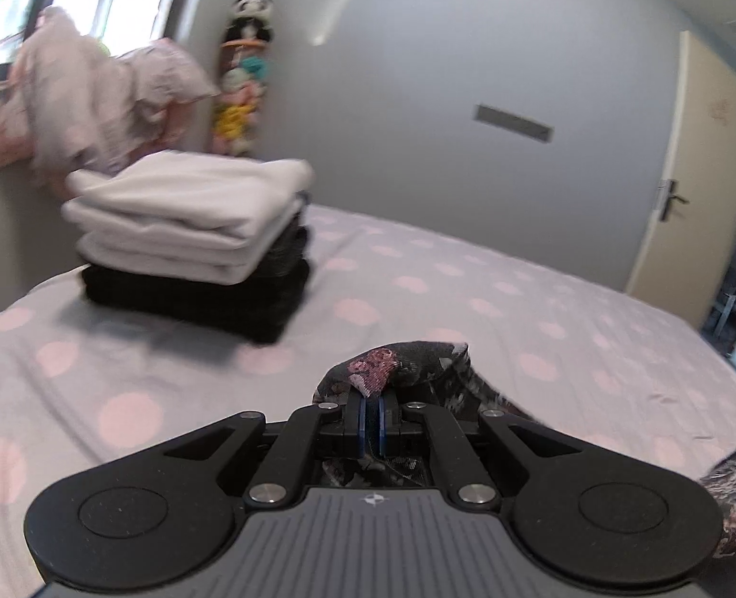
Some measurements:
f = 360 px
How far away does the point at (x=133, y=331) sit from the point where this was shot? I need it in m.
0.37 meters
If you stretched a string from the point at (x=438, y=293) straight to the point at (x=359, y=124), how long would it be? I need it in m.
1.44 meters
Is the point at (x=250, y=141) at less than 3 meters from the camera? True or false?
True
